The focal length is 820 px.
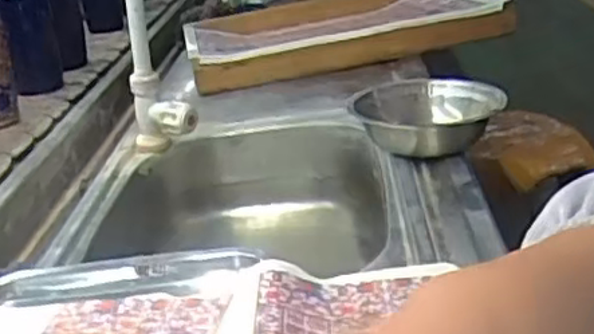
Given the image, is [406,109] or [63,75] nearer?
[406,109]

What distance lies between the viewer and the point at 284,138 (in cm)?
105.5

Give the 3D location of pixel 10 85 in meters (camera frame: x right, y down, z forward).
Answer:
(-0.397, -0.113, 1.116)

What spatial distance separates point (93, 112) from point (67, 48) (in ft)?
0.918

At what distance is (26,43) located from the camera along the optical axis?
1.241 metres

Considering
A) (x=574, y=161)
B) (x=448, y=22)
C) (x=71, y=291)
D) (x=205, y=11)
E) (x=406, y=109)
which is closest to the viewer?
(x=71, y=291)

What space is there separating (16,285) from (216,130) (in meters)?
0.437

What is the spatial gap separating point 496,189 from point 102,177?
0.751 meters

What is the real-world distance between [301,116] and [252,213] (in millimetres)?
155

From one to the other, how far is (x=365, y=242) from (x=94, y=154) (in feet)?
1.278

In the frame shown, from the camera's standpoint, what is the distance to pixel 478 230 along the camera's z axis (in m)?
0.707

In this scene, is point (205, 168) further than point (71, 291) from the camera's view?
Yes

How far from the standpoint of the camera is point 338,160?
105.5 cm

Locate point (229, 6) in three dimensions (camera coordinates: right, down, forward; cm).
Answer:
(-14.7, -35.3, 177.4)

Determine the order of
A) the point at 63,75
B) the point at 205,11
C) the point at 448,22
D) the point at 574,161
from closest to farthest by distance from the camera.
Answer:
the point at 448,22
the point at 63,75
the point at 574,161
the point at 205,11

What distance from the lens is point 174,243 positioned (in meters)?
0.970

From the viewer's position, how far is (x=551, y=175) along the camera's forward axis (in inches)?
59.32

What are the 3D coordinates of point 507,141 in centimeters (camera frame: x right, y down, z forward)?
(39.7, -4.9, 155.2)

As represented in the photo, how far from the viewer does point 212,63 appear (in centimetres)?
119.8

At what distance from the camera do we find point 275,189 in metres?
1.077

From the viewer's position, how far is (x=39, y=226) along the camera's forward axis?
95.4cm

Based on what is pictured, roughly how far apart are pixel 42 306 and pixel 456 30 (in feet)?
2.596

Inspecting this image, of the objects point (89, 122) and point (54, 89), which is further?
point (54, 89)
